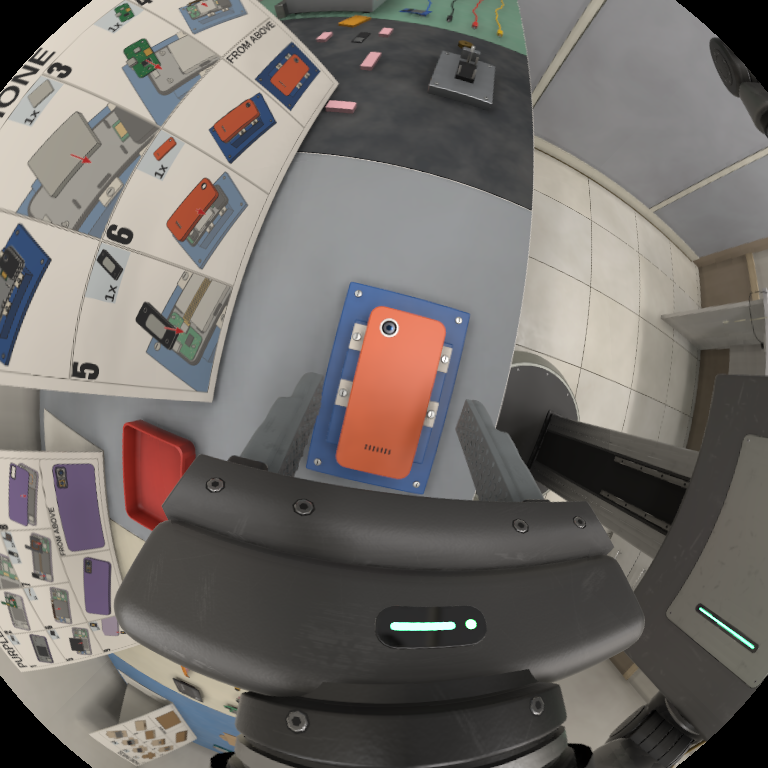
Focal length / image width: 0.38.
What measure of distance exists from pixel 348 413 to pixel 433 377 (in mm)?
68

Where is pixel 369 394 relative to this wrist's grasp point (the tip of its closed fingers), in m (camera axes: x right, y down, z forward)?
(-0.015, -0.003, 0.058)

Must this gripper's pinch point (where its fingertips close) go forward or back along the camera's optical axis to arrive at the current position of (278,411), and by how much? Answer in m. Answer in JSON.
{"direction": "back", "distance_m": 0.046}

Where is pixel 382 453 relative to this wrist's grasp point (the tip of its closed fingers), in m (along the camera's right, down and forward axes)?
(-0.006, 0.042, 0.060)

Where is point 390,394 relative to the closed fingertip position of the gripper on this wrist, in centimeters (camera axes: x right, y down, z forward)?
(0.0, -0.3, 5.8)

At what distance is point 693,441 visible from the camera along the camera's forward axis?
1.109 meters

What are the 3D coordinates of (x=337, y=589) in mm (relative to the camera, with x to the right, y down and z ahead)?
(-8, 34, 40)

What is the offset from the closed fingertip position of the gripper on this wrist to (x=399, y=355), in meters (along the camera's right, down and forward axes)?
(0.007, -0.031, 0.057)

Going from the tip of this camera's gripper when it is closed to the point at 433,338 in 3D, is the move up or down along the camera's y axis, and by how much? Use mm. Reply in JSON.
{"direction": "up", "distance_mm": 44}

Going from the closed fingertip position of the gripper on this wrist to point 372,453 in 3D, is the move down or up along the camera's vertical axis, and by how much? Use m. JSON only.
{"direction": "down", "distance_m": 0.042}

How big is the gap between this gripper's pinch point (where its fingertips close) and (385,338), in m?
0.071

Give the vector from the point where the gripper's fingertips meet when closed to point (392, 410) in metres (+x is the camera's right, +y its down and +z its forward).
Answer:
(0.002, 0.009, 0.059)

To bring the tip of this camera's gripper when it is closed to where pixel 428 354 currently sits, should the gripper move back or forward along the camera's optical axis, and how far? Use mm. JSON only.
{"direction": "forward", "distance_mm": 58}

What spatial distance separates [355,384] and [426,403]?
54 mm

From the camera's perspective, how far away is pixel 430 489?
260 mm

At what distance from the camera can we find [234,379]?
0.810 ft

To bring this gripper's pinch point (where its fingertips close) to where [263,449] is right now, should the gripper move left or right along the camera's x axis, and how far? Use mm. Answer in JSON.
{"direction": "left", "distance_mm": 43}

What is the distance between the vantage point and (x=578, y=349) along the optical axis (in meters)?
1.086

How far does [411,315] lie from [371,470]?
0.119 meters

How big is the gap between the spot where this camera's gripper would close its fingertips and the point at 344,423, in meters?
0.070
